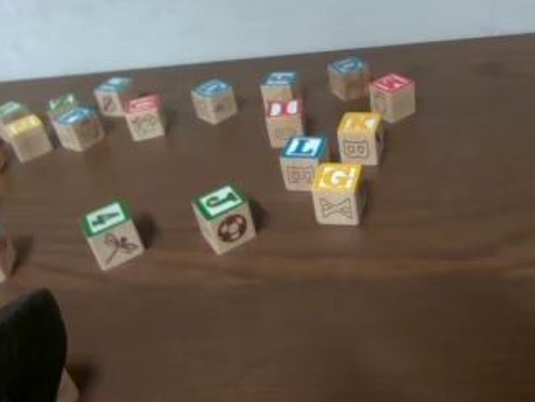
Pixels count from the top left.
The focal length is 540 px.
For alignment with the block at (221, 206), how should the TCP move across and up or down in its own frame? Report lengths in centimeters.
left 6.5 cm, then down 12.0 cm
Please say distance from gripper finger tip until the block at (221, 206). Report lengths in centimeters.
26.4 cm
